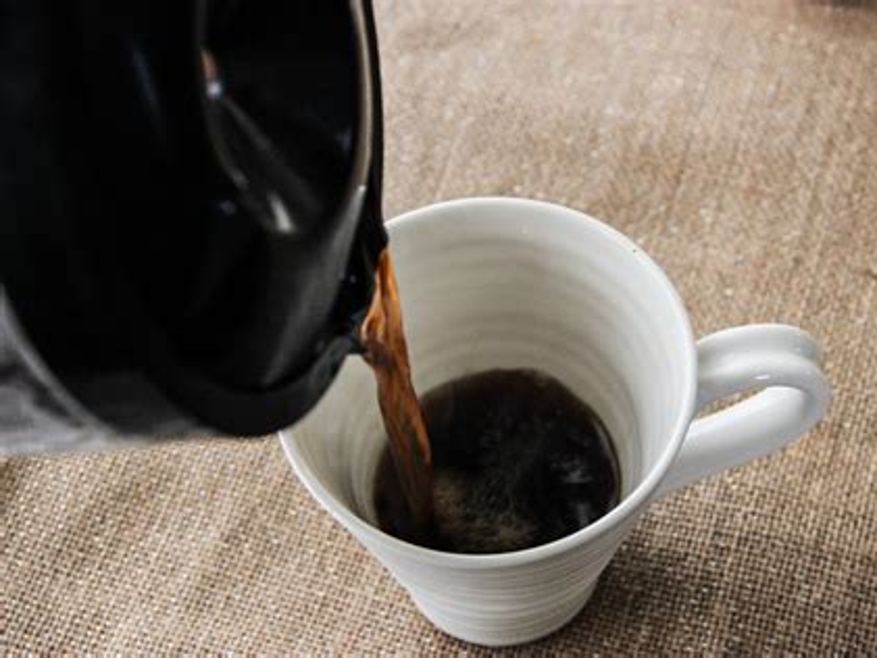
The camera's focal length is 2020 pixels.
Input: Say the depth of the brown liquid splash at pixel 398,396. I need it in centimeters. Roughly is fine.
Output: 45 centimeters
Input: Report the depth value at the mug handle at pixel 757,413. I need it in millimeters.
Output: 452 millimeters
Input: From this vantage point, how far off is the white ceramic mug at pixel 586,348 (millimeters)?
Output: 487 millimeters
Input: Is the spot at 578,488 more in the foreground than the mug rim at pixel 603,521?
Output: No
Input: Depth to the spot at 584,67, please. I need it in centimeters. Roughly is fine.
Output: 62 centimeters
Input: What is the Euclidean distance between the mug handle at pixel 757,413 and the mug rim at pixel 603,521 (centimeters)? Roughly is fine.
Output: 6 centimeters
